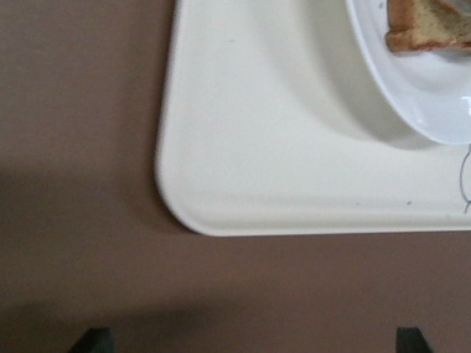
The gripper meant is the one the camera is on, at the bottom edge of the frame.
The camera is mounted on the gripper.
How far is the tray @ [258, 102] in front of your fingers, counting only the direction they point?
8.0 centimeters
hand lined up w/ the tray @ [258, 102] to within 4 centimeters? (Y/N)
N
